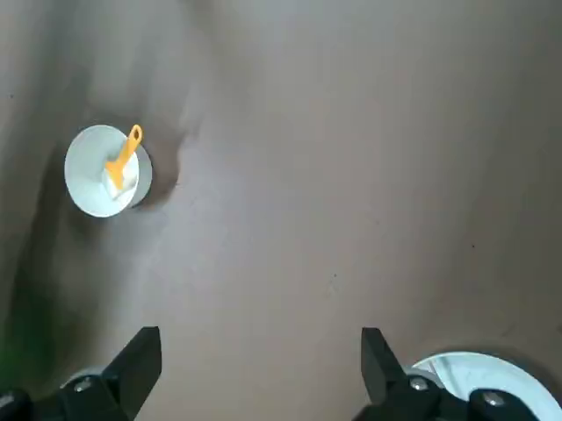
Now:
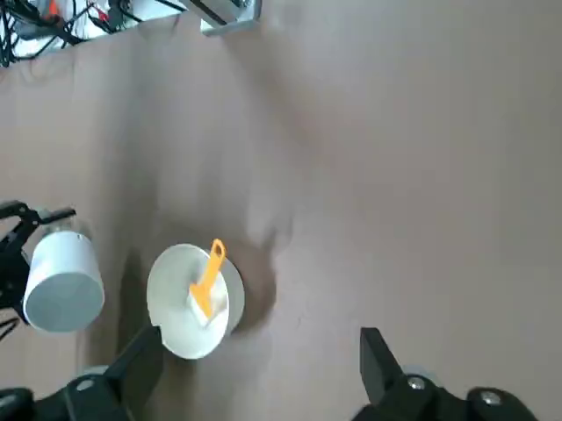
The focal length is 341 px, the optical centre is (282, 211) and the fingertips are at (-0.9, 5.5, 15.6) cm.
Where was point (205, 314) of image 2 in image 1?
[116, 188]
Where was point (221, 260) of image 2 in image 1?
[137, 143]
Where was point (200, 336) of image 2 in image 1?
[108, 204]
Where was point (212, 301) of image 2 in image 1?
[123, 178]
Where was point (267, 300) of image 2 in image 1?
[170, 184]
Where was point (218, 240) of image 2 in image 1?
[138, 126]
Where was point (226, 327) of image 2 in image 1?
[133, 197]
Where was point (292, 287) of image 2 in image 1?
[191, 176]
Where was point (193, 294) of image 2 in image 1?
[108, 170]
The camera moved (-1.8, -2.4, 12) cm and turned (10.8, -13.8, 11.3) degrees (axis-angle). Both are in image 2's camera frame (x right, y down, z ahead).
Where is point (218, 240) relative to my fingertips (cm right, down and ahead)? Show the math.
Same point in image 1: (138, 126)
Lens distortion: small, but the shift is too small to rely on once the turn is undone
Depth by eye ~ 31.8 cm
Right of the camera = (x - centre x) * depth / focal length = (218 - 282) * 31.8 / 341 = -6.0 cm
Down from the camera = (y - centre y) * depth / focal length = (240 - 211) * 31.8 / 341 = 2.7 cm
From the fingertips = (right, down, depth) - fingertips = (-6.0, 2.7, 31.8) - (-0.9, 5.5, 15.6) = (-5.1, -2.8, 16.2) cm
Between the fingers? no
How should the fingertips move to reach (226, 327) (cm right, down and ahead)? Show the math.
Same point in image 1: (133, 197)
Lens distortion: small
With the camera's turn undone = (133, 197) rotated by (-10.8, 13.8, -11.3) degrees = (227, 280)
Disparity in y = 280 - 327 = -47 px
Pixels from centre = 280 - 211 = 69 px
Depth = (focal length * move down - pixels from centre * move ahead) / disparity = (341 * (-2.4) - 69 * 12) / (-47) = (-818.4 - 828) / (-47) = -1646.4 / (-47) = 35.0 cm
Right of the camera = (x - centre x) * depth / focal length = (226 - 282) * 35.0 / 341 = -5.7 cm
Down from the camera = (y - centre y) * depth / focal length = (327 - 211) * 35.0 / 341 = 11.9 cm
From the fingertips = (right, down, depth) - fingertips = (-5.7, 11.9, 35.0) - (-0.9, 5.5, 15.6) = (-4.8, 6.4, 19.4) cm
Between the fingers? no
